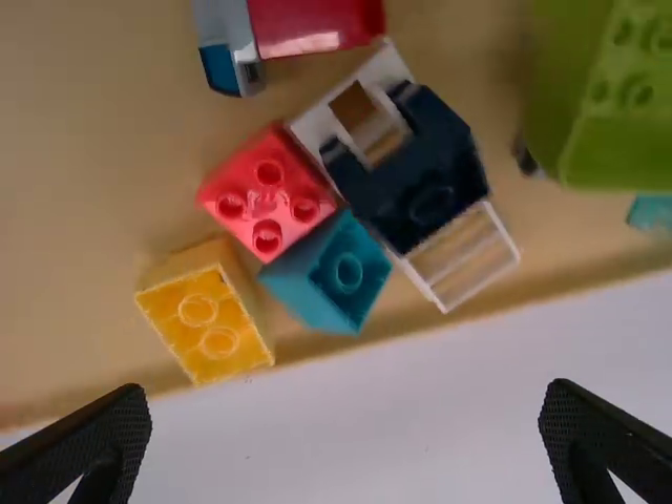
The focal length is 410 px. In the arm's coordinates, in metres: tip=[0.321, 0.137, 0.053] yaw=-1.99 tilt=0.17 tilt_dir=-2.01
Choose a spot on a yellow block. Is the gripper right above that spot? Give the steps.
Yellow block: pixel (196, 296)
Where the gripper would land: (321, 293)
Gap right in the image: about -0.043 m
Gap up in the image: about -0.004 m
Image right, in the arm's axes = (cos(yaw), sin(yaw)) = (cos(-1.99), sin(-1.99)) = (-0.407, -0.913)
Image up, in the arm's axes = (-sin(yaw), cos(yaw)) = (0.913, -0.407)
Move = gap right * image right + gap up * image up = -0.043 * (-0.407, -0.913) + (-0.004) * (0.913, -0.407) = (0.014, 0.041) m
Goal = tip + move = (0.321, 0.137) + (0.014, 0.041) = (0.335, 0.178) m
Distance to move = sqrt(0.014^2 + 0.041^2) = 0.043 m
Lined up (within 0.02 m)? 0.043 >= 0.02, so no
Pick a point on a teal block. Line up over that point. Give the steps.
Teal block: pixel (330, 278)
Where the gripper would land: (321, 293)
Gap right in the image: about 0.004 m
Gap up in the image: about 0.001 m
Image right, in the arm's axes = (cos(yaw), sin(yaw)) = (cos(-1.99), sin(-1.99)) = (-0.407, -0.913)
Image up, in the arm's axes = (-sin(yaw), cos(yaw)) = (0.913, -0.407)
Move = gap right * image right + gap up * image up = 0.004 * (-0.407, -0.913) + 0.001 * (0.913, -0.407) = (-0.001, -0.004) m
Goal = tip + move = (0.321, 0.137) + (-0.001, -0.004) = (0.320, 0.133) m
Distance to move = sqrt((-0.001)^2 + (-0.004)^2) = 0.004 m
Lined up to begin with (within 0.02 m)? 0.004 < 0.02, so yes
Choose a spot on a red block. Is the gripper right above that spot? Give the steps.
Red block: pixel (267, 194)
Where the gripper would land: (321, 293)
Gap right in the image: about -0.016 m
Gap up in the image: about 0.032 m
Image right, in the arm's axes = (cos(yaw), sin(yaw)) = (cos(-1.99), sin(-1.99)) = (-0.407, -0.913)
Image up, in the arm's axes = (-sin(yaw), cos(yaw)) = (0.913, -0.407)
Move = gap right * image right + gap up * image up = -0.016 * (-0.407, -0.913) + 0.032 * (0.913, -0.407) = (0.036, 0.002) m
Goal = tip + move = (0.321, 0.137) + (0.036, 0.002) = (0.357, 0.139) m
Distance to move = sqrt(0.036^2 + 0.002^2) = 0.036 m
Lined up (within 0.02 m)? 0.036 >= 0.02, so no
